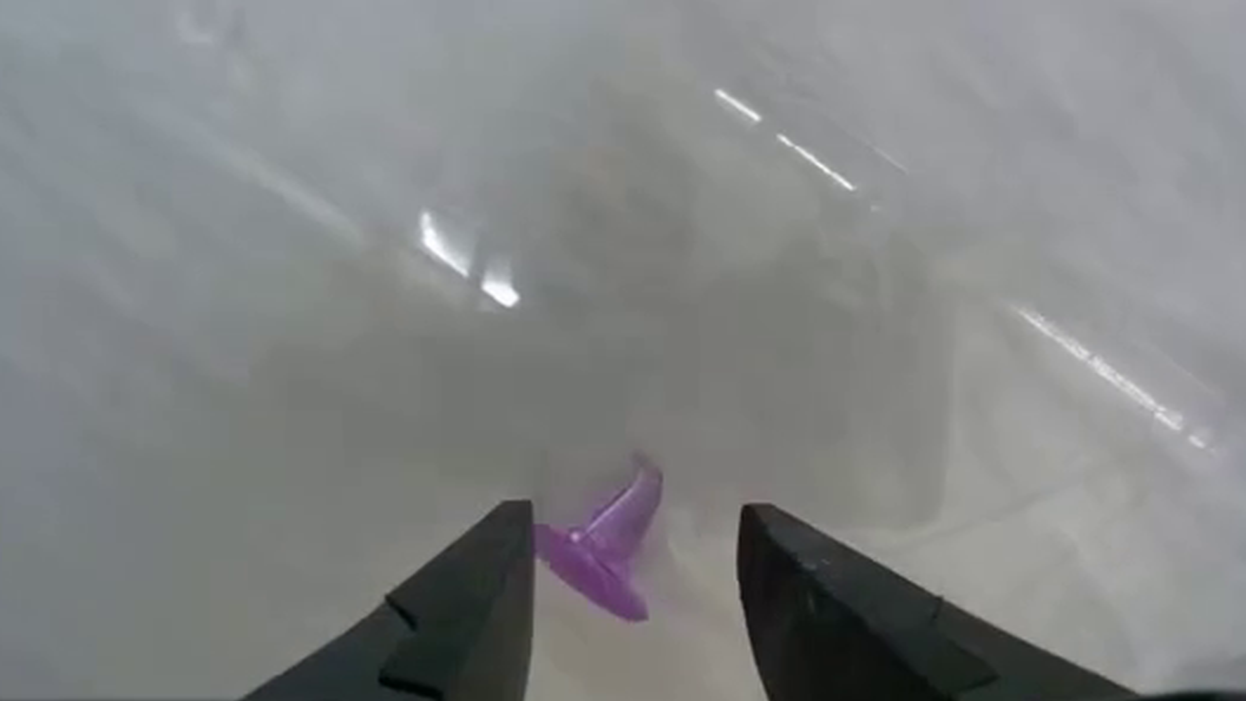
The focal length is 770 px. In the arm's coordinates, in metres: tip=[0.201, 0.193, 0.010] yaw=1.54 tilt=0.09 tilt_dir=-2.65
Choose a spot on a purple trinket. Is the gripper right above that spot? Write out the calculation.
Purple trinket: at (607, 555)
Where the gripper would land: (650, 516)
Error right in the image ≈ -0.007 m
Error up in the image ≈ -0.007 m
Image right, in the arm's axes = (cos(yaw), sin(yaw)) = (cos(1.54), sin(1.54)) = (0.031, 1.000)
Image up, in the arm's axes = (-sin(yaw), cos(yaw)) = (-1.000, 0.031)
Move = error right × image right + error up × image up = -0.007 × (0.031, 1.000) + (-0.007) × (-1.000, 0.031) = (0.007, -0.007) m
Target = tip + move = (0.201, 0.193) + (0.007, -0.007) = (0.208, 0.186) m
Length of the move = √(0.007² + (-0.007)²) = 0.010 m
Lined up (within 0.02 m)? 0.010 < 0.02, so yes
